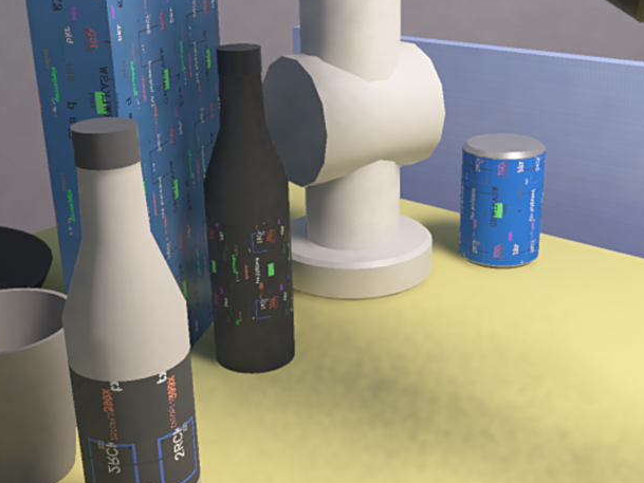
What depth would a depth sensor at the camera report for the bottle seen at (129, 359)? The bottle seen at (129, 359) sits 42.7cm from the camera.
distance from camera to the can seen at (501, 200)? Measured from the camera, the can seen at (501, 200) is 80.4cm away.
I need to know which is nearer the camera, pixel (362, 181) or the cup seen at (6, 390). Between the cup seen at (6, 390) and pixel (362, 181), the nearer to the camera turns out to be the cup seen at (6, 390).
